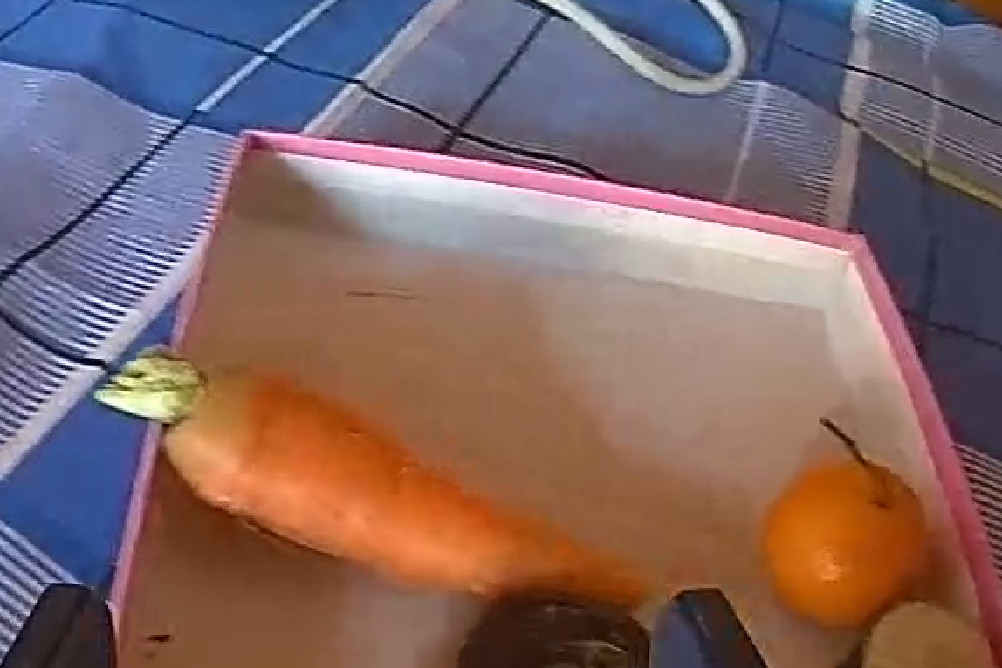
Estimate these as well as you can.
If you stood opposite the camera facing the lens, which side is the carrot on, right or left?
right
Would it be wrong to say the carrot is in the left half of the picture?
no
